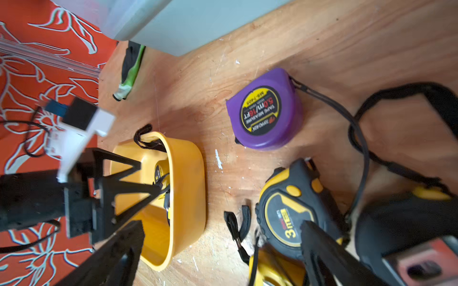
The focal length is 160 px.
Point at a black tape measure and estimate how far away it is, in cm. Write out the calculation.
Position in the image: (294, 200)
Edges: (262, 231), (331, 195)
Apparent size = sqrt((331 - 262)**2 + (231 - 195)**2) = 78 px
True size ~ 6.1 cm
Depth = focal length * true size / apparent size = 160 * 6.1 / 78 = 12.5 cm
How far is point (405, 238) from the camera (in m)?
0.089
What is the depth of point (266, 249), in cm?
17.5
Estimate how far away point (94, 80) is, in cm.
77.3
